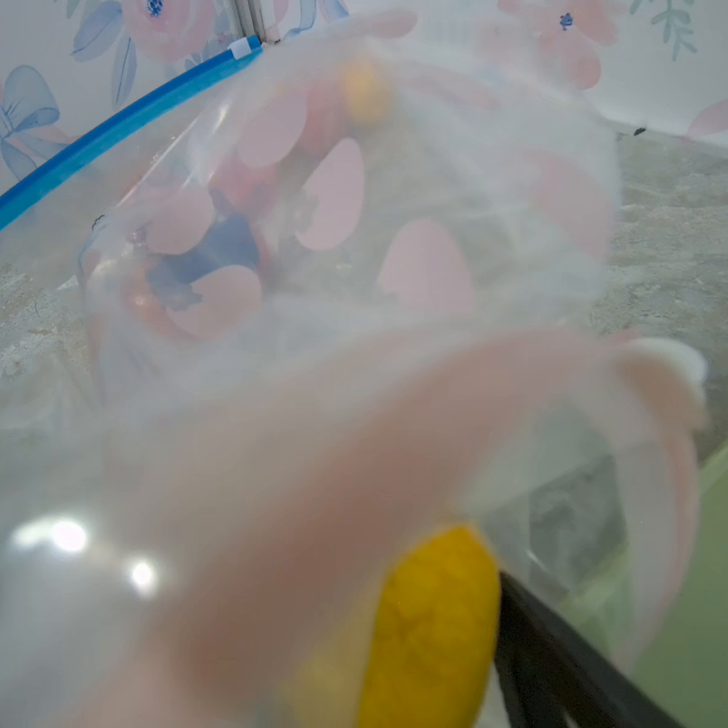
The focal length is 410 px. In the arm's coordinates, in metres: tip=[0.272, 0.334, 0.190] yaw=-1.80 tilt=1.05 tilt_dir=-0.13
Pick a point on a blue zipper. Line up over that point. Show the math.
Blue zipper: pixel (202, 77)
Where the gripper would land: (358, 631)
Offset right in the picture: about -0.080 m
Offset up in the picture: about 0.303 m
Picture right, in the arm's axes = (cos(yaw), sin(yaw)) = (cos(-1.80), sin(-1.80)) = (-0.227, -0.974)
Picture up, in the arm's axes = (-sin(yaw), cos(yaw)) = (0.974, -0.227)
Move = offset right * picture right + offset up * picture up = -0.080 * (-0.227, -0.974) + 0.303 * (0.974, -0.227) = (0.313, 0.009) m
Goal = tip + move = (0.272, 0.334) + (0.313, 0.009) = (0.585, 0.343) m
Length of the move = sqrt(0.313^2 + 0.009^2) = 0.313 m
Already lined up (within 0.02 m)? 0.313 >= 0.02, so no
